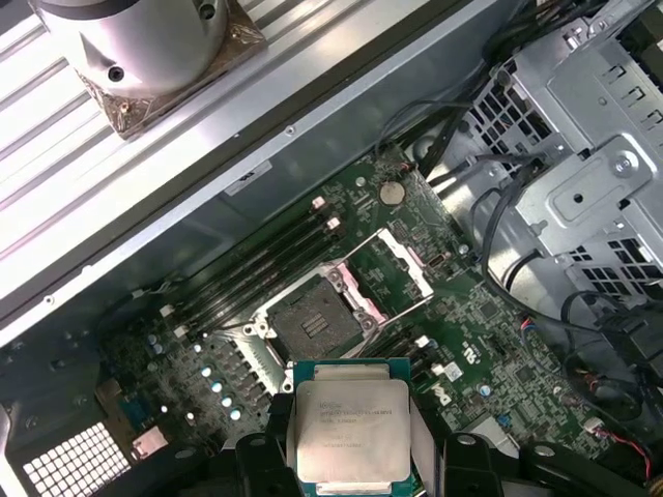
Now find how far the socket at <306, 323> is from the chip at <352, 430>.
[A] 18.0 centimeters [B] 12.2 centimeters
A
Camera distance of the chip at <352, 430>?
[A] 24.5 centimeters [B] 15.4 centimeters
B
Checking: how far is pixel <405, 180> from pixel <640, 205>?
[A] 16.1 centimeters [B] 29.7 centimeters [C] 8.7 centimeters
A
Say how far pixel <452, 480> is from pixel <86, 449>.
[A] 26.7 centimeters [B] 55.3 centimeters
A
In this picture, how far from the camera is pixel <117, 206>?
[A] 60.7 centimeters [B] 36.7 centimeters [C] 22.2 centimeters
B
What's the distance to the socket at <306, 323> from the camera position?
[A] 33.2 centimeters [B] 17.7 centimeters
A
